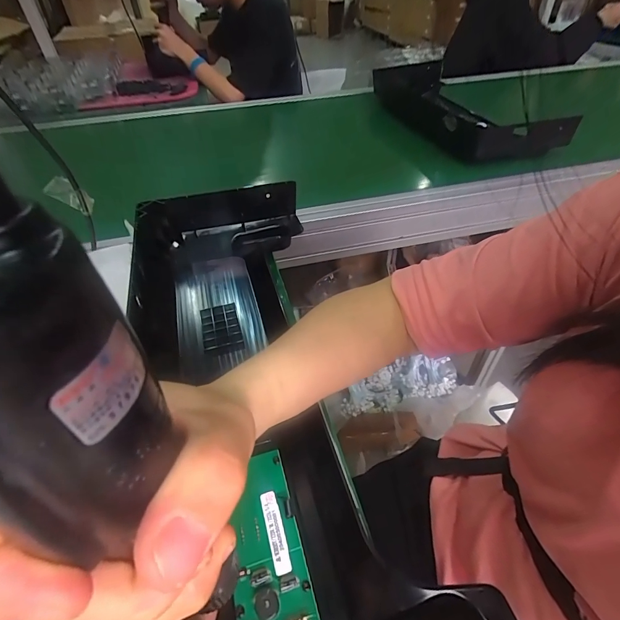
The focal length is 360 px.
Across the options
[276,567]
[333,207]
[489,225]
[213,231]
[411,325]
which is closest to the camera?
[276,567]

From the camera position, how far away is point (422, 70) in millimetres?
968

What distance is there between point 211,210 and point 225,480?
422 mm

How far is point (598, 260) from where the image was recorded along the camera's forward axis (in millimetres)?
216

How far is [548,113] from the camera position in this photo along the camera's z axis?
51.00 inches

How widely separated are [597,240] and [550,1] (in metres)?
2.280

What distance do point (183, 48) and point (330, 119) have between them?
1.765ft

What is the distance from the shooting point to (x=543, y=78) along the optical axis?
4.054ft

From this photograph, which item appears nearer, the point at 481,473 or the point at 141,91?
the point at 481,473

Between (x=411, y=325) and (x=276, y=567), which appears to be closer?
(x=276, y=567)

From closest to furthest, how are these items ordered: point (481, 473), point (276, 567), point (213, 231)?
1. point (276, 567)
2. point (481, 473)
3. point (213, 231)

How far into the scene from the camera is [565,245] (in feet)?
0.755

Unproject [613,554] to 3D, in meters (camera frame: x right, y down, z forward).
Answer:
(0.174, 0.140, 0.206)

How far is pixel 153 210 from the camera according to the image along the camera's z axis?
0.440 metres

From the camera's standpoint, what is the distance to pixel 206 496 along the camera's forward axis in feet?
0.310

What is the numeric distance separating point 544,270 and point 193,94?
1.113 m

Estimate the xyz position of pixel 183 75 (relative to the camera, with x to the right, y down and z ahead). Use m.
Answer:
(-0.422, -0.781, 1.199)

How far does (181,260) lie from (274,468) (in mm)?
293

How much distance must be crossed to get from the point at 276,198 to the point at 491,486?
42.0 cm

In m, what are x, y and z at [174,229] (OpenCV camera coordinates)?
(-0.176, -0.105, 0.468)

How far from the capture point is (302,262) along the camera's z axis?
1.951ft

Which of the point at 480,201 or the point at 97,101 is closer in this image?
the point at 480,201

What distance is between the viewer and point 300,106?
1.011 m
